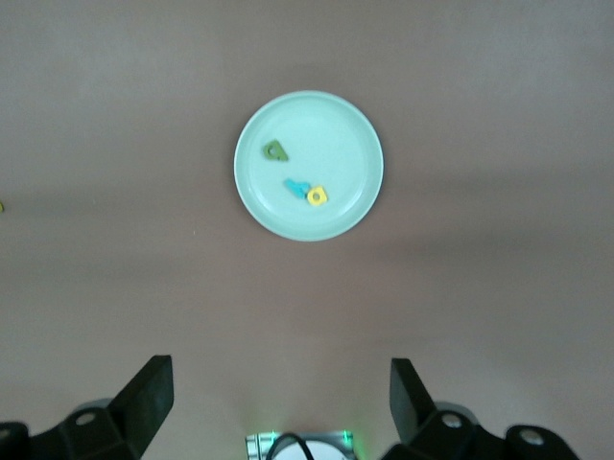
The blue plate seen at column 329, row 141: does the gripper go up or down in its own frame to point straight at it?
In the tool frame, the vertical direction toward the blue plate seen at column 329, row 141 is up.
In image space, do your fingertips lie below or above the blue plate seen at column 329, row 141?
In the picture, the fingertips are below the blue plate seen at column 329, row 141.
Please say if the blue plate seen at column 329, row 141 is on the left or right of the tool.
The side of the gripper that the blue plate seen at column 329, row 141 is on is the right.
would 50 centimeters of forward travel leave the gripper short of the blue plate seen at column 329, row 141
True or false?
False.
